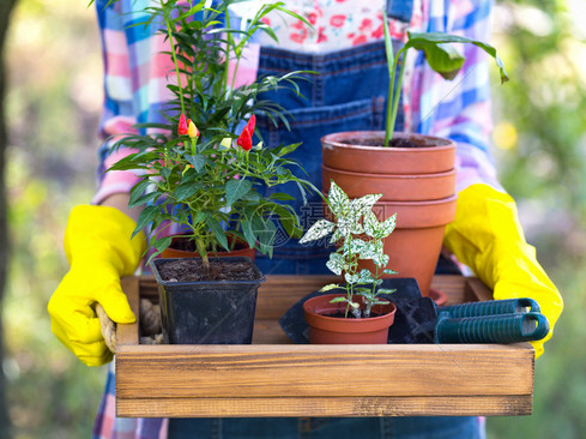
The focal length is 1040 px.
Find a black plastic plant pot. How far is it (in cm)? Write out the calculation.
Position in the image: (207, 307)
Opposite edges: (161, 308), (255, 306)
Apparent size = √((255 − 161)² + (308 − 306)²) = 94 px
Actual size ≈ 9.2 cm
Distance from the camera = focal length × actual size ÷ apparent size = 1040 × 9.2 ÷ 94 = 101.8 cm
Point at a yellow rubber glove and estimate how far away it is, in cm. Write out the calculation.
Position in the image: (501, 251)
Opposite edges: (460, 192), (553, 330)
Apparent size = √((553 − 460)² + (330 − 192)²) = 166 px
Actual size ≈ 19.2 cm
Distance from the camera = focal length × actual size ÷ apparent size = 1040 × 19.2 ÷ 166 = 120.3 cm
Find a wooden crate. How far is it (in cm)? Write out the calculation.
Position in the image: (318, 370)
Opposite edges: (116, 366), (533, 370)
Apparent size = √((533 − 116)² + (370 − 366)²) = 417 px
Actual size ≈ 39.7 cm
Distance from the camera = focal length × actual size ÷ apparent size = 1040 × 39.7 ÷ 417 = 99.0 cm
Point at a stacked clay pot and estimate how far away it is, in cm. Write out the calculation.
Position in the image: (400, 190)
Opposite edges: (358, 131), (439, 254)
Apparent size = √((439 − 358)² + (254 − 131)²) = 147 px
Actual size ≈ 15.8 cm
Distance from the camera = focal length × actual size ÷ apparent size = 1040 × 15.8 ÷ 147 = 111.8 cm
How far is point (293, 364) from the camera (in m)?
0.986
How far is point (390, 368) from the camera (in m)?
0.990
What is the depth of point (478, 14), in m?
1.366
